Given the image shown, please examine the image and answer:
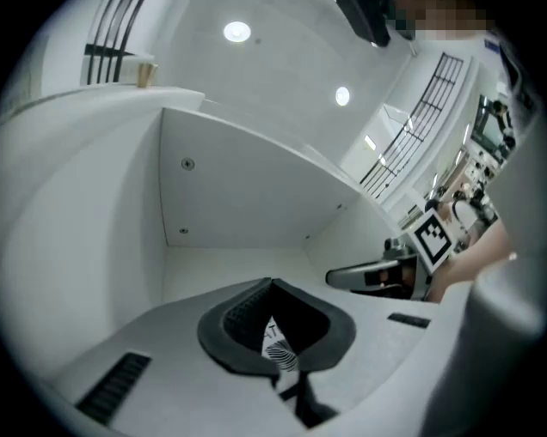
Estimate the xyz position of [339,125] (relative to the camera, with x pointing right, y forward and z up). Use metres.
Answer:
(2.223, 3.531, 3.126)

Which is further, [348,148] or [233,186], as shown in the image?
[348,148]

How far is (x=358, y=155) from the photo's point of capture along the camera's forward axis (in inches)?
162.95

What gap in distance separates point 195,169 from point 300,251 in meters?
0.357

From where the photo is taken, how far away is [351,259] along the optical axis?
0.965 feet

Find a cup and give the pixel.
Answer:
(145, 74)

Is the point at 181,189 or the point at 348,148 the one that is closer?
the point at 181,189

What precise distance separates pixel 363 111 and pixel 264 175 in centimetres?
564.2

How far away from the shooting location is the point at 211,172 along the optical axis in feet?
0.452

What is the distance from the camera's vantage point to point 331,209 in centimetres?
28.8

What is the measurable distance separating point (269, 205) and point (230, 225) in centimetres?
7.7

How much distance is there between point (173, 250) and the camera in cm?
21.3

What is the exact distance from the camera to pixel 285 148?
148mm

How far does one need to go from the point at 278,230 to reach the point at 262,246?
0.070 m

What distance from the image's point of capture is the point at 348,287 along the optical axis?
5.77 inches

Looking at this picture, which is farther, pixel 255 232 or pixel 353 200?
pixel 353 200

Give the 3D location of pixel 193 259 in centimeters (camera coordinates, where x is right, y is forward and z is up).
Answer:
(-15.9, 22.6, -8.2)

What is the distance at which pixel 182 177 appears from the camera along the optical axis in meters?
0.128
